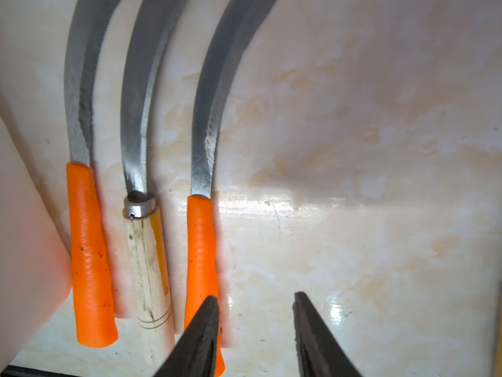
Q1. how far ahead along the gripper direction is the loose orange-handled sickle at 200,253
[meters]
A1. 0.043 meters from the fingertips.

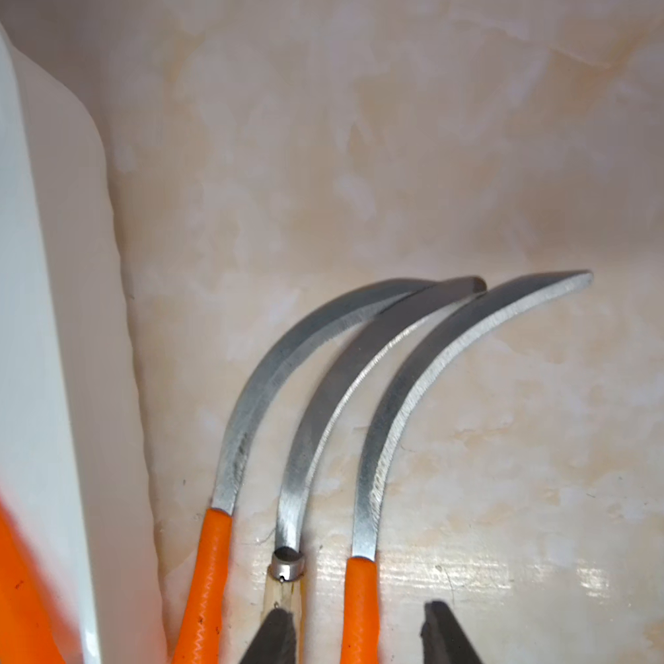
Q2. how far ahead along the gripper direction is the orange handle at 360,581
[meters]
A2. 0.099 meters from the fingertips.

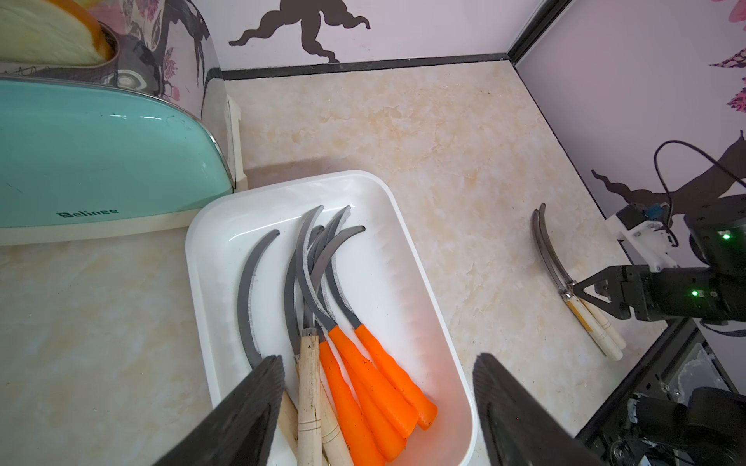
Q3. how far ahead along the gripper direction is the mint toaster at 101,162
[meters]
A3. 0.142 meters from the fingertips.

